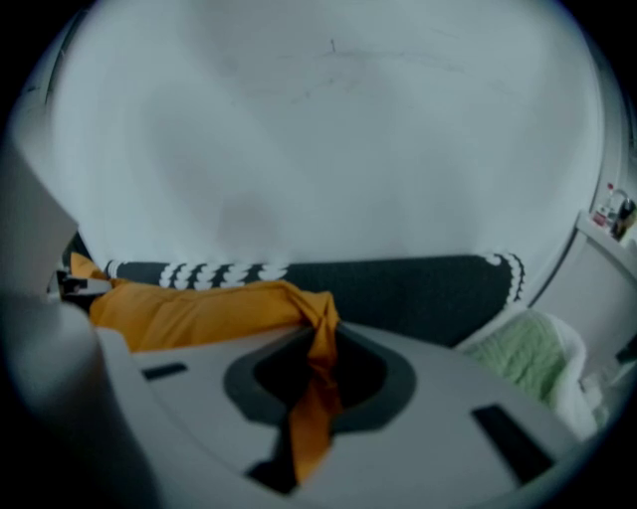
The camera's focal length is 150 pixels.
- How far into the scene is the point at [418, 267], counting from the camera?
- About 8.2 inches.
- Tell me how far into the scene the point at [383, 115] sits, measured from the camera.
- Close to 5.3 inches.
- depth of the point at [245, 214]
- 8.4 inches from the camera.
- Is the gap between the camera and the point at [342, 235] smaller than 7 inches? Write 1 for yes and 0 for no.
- 0
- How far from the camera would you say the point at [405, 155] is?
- 6.1 inches or so.
